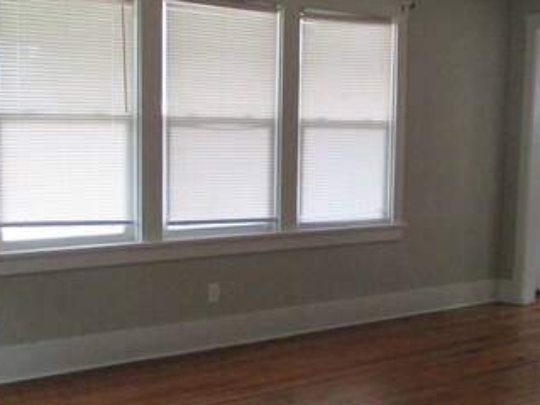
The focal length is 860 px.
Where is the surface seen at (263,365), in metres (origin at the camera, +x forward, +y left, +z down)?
(5.05, 0.04, 0.96)

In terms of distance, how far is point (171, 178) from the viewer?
5165 mm

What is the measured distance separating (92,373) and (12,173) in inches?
46.8

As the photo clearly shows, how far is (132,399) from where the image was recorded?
4.42 metres

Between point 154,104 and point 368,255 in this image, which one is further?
point 368,255

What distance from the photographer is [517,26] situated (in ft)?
22.0

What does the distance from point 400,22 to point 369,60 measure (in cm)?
36

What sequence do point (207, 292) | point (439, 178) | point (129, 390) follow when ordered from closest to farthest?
point (129, 390) < point (207, 292) < point (439, 178)

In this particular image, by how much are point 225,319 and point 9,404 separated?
1.55m

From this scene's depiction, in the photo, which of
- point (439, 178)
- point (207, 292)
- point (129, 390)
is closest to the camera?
point (129, 390)

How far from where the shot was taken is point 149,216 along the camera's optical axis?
5073 mm

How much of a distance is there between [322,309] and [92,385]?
6.02 ft

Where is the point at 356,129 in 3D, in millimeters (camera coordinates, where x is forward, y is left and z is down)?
(5963, -598, -501)

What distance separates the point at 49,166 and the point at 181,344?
53.7 inches

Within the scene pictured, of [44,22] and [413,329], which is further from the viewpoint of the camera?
[413,329]

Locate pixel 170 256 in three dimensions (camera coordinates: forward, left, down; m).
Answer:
(5.18, 0.60, 0.33)

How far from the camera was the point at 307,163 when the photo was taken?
5758 millimetres

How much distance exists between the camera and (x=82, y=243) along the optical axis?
4.88 m

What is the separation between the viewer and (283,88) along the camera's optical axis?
5.55 meters

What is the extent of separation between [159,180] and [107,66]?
0.71 metres

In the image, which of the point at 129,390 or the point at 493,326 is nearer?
the point at 129,390

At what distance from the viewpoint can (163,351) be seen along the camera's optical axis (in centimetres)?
520

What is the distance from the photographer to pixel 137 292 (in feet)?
16.7
